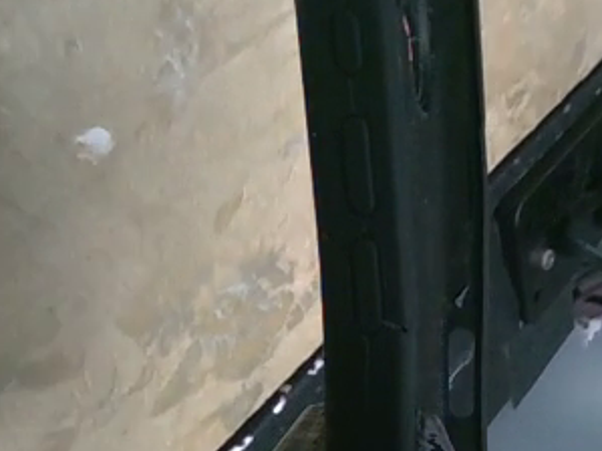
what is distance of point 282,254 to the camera 273 mm.
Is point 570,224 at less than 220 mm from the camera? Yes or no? No.
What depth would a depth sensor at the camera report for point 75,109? 209 mm.
